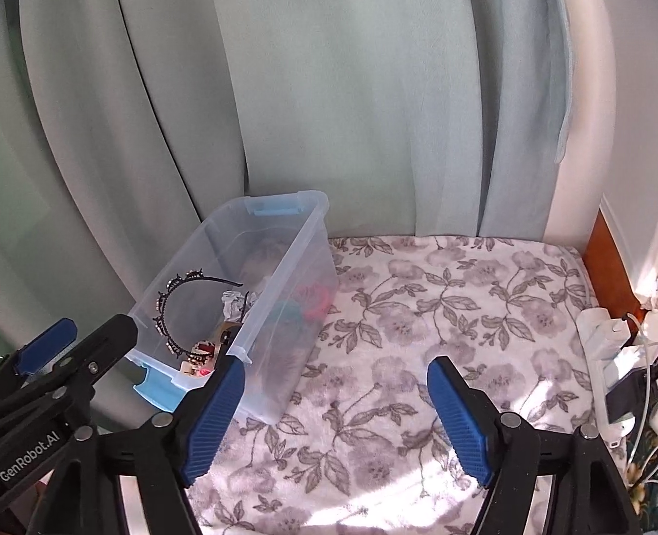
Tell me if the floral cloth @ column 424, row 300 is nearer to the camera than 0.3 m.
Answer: No
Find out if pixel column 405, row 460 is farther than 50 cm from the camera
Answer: No
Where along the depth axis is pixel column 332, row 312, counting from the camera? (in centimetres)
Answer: 46.2 cm
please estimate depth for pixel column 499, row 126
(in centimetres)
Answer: 31.7 cm
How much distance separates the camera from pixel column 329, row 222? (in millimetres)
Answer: 537 mm
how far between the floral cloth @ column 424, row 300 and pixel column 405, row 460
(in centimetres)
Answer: 23.3 cm
